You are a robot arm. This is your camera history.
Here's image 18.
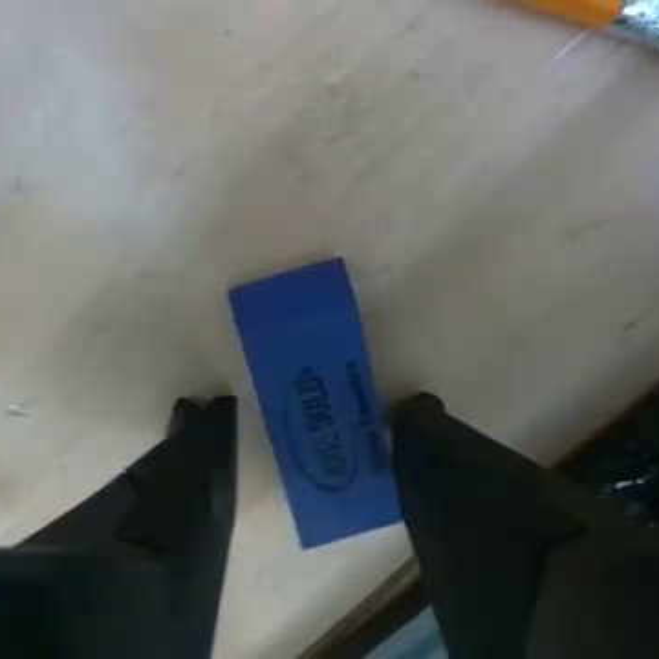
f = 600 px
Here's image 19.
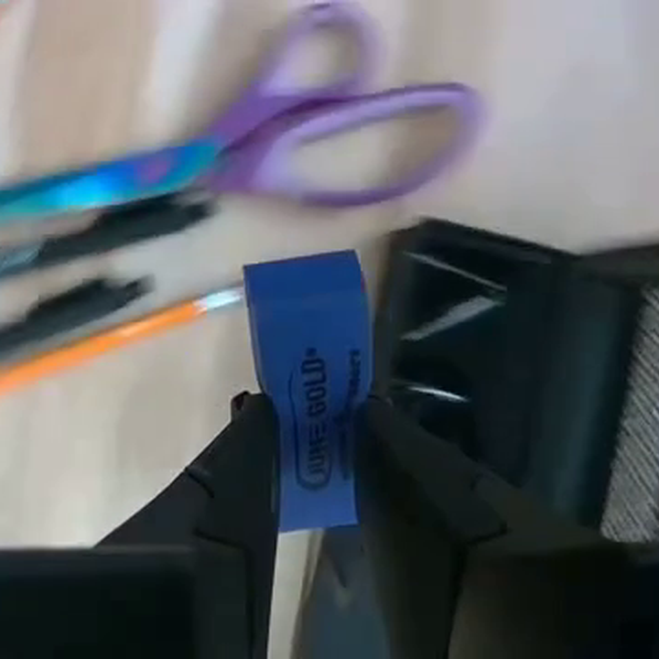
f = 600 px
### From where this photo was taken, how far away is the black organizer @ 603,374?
about 0.200 metres

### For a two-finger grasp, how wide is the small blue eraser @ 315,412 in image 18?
about 0.019 metres

